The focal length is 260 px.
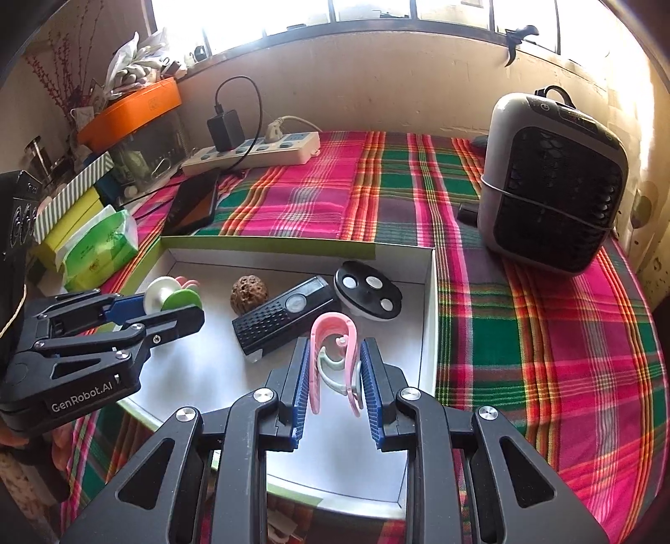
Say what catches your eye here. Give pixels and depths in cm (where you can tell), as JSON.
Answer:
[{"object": "pink clip", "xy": [333, 335]}, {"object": "round black disc", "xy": [369, 291], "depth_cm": 15.3}, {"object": "black remote", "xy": [287, 320], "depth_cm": 14.6}, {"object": "walnut", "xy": [250, 293], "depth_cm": 16.2}]

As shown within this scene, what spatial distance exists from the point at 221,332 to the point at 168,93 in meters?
0.54

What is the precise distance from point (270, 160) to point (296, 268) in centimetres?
22.8

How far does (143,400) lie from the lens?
0.457ft

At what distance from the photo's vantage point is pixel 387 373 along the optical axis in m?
0.09

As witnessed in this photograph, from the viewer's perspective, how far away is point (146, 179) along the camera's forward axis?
0.42 metres

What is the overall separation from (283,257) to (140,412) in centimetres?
15.8

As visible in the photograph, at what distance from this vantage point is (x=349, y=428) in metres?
0.12

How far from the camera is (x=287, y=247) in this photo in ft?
0.59

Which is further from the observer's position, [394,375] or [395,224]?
[395,224]

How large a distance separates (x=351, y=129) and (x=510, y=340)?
451 millimetres

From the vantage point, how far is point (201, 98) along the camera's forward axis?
0.41 metres

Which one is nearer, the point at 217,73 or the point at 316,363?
the point at 316,363

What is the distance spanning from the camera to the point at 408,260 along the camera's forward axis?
160 mm

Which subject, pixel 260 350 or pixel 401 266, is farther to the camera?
pixel 401 266

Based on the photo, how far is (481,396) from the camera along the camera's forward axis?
0.12 metres

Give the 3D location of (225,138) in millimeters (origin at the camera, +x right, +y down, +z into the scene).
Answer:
(-177, -232, 348)

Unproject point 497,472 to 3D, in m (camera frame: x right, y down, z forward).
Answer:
(0.041, 0.047, 0.040)
